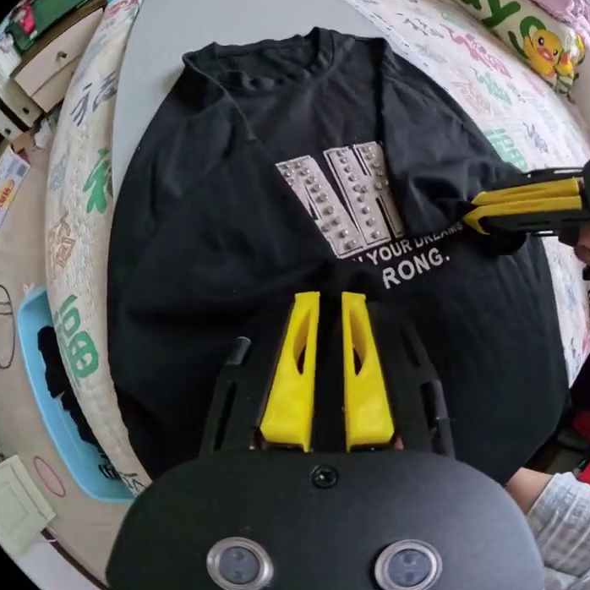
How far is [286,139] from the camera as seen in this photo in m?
0.226

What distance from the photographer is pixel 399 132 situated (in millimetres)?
229

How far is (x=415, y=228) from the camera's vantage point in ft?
0.725

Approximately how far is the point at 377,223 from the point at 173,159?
22.9 cm

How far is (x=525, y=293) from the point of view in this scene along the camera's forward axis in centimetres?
23.4

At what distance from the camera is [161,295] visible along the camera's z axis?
20.3 centimetres

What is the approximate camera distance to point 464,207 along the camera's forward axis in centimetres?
20.9

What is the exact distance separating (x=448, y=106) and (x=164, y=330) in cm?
47.4

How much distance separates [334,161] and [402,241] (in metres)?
0.112

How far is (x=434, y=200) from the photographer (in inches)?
8.77

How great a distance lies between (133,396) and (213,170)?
23.8 cm

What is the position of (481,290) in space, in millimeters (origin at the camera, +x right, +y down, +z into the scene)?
(221, -5, 227)

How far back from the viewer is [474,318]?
224 mm

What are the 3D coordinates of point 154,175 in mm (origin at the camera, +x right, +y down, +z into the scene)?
(-156, -125, 215)

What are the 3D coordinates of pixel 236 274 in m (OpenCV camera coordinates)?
(-0.053, -0.018, 0.211)

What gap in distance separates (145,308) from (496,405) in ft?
1.396

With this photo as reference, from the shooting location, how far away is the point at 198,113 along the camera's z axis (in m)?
0.222

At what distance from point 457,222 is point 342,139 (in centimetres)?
16.7
